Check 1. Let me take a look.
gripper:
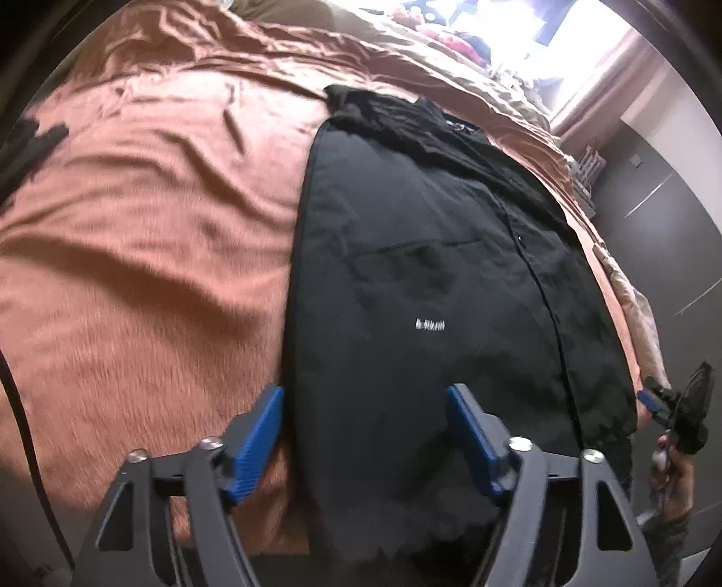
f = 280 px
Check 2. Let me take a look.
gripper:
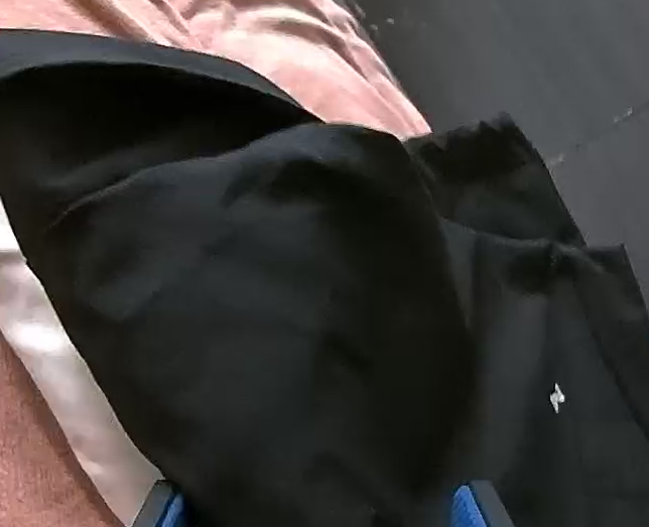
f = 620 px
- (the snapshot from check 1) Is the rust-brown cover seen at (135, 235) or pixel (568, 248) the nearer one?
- The rust-brown cover seen at (135, 235)
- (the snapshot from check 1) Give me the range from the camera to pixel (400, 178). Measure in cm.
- 23.9 cm
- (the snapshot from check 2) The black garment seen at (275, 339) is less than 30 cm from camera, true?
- Yes
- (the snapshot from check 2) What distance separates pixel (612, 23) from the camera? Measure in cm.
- 96.9 cm
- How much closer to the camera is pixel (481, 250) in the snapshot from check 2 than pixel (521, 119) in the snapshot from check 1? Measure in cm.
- 55.3 cm
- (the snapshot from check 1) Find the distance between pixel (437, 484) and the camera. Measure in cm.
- 10.8 cm
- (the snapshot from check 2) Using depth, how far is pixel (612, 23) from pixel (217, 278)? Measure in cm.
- 109.9 cm
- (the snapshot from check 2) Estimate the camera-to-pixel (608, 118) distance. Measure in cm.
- 102.8 cm
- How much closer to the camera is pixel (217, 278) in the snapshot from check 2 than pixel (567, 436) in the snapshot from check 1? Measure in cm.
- 3.7 cm
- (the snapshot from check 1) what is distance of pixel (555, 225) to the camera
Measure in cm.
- 38.1 cm
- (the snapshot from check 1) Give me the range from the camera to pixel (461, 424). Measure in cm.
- 9.4 cm
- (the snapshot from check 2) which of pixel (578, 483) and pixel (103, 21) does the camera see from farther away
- Pixel (103, 21)
